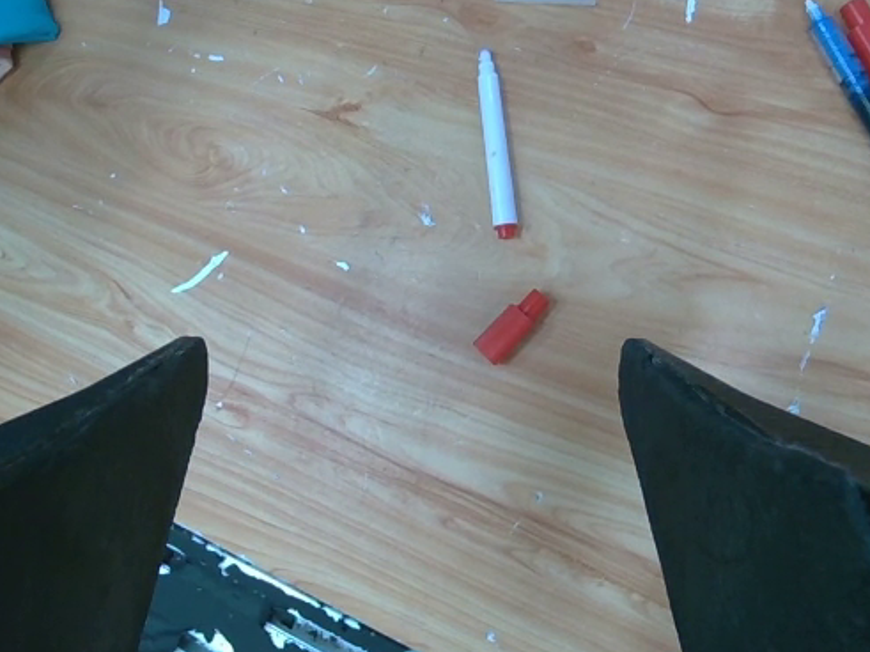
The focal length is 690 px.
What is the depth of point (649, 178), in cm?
27.9
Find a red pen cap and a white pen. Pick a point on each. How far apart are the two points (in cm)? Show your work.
Red pen cap: at (498, 342), depth ≈ 27.3 cm
White pen: at (502, 197), depth ≈ 28.5 cm
Difference in the image plane ≈ 5.9 cm
Depth difference = 28.5 − 27.3 = 1.2 cm
Straight-line distance = √(difference in the image plane² + depth difference²) = √(5.9² + 1.2²) = 6.0 cm
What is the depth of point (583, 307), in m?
0.28
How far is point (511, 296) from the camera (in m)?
0.29
